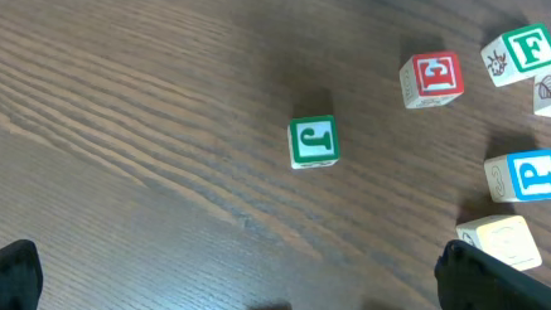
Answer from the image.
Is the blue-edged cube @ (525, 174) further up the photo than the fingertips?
Yes
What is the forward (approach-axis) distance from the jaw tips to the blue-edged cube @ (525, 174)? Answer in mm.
~142 mm
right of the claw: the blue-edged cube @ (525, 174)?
Yes
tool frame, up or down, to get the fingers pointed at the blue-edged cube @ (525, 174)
Down
